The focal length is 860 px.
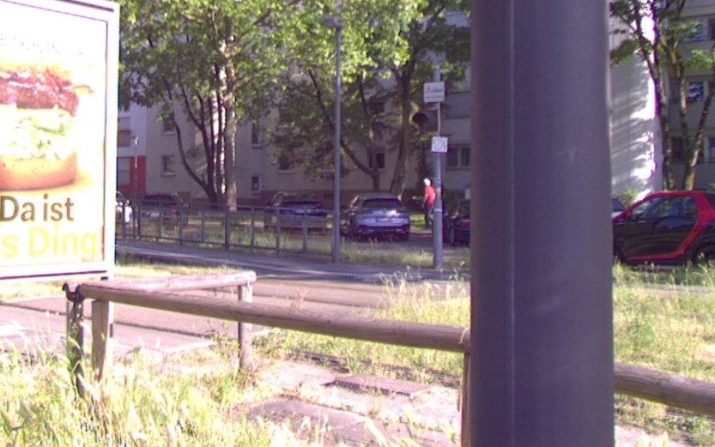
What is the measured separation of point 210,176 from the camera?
4353 cm

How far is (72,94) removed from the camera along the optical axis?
5741 mm

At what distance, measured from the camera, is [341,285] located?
13.5m

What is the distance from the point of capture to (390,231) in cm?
2631

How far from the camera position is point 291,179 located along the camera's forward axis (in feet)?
172

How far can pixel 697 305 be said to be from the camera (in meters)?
10.8

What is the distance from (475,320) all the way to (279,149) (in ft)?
134

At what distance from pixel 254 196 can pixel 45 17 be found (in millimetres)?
47633

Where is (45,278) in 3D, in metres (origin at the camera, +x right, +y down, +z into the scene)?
(-2.12, 0.37, 5.59)

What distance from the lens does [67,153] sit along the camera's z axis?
18.8 ft

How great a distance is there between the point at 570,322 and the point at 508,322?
67 cm

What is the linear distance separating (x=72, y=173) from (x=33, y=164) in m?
0.32

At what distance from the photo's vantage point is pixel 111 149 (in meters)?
6.01

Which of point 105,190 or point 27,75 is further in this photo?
point 105,190

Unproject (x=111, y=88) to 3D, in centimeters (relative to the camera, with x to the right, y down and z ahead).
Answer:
(-180, -95, 605)

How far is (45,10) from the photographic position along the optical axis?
555 centimetres

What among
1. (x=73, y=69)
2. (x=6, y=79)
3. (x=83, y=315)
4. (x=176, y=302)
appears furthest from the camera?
(x=176, y=302)

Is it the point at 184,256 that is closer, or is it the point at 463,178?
the point at 184,256

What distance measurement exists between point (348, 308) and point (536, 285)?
307 centimetres

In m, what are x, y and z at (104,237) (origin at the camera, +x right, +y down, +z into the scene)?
(-1.81, 0.10, 5.94)

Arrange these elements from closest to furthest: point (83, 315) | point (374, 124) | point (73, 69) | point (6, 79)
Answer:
point (6, 79) → point (73, 69) → point (83, 315) → point (374, 124)

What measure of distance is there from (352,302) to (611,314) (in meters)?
3.03

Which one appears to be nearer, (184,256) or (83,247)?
(83,247)
